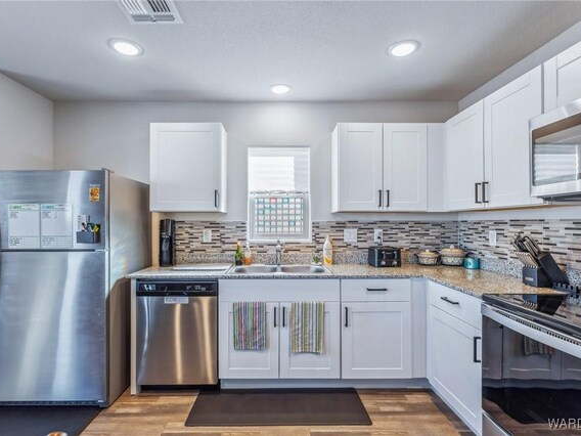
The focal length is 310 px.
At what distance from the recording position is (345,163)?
273 cm

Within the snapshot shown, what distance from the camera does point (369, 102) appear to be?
305 centimetres

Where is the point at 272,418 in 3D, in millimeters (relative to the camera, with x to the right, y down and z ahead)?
(-120, 1321, 2055)

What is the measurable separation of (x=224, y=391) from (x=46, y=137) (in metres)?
2.78

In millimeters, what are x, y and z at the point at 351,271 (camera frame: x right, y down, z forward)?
(476, 423, 2472)

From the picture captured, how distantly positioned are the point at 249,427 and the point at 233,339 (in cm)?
57

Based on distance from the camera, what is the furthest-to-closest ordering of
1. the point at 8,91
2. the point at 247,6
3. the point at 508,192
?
the point at 8,91
the point at 508,192
the point at 247,6

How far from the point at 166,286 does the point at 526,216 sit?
8.64ft

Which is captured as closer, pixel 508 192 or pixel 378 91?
pixel 508 192

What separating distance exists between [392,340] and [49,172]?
2726mm

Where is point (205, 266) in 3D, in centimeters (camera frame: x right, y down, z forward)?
(-76, 43, 273)

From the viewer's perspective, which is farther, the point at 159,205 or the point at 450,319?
the point at 159,205

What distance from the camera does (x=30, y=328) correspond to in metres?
2.08

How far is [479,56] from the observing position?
224 cm

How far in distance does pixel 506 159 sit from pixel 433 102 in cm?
129

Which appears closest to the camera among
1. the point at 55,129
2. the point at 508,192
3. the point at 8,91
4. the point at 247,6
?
the point at 247,6

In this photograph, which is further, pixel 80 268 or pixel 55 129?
pixel 55 129

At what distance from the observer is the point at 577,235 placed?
1.89 meters

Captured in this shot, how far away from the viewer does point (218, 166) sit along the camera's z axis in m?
2.67

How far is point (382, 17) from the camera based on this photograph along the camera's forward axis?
1.77 metres

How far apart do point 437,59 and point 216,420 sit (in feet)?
9.51

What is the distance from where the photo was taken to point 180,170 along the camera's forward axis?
8.68 ft

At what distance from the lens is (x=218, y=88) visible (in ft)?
8.78
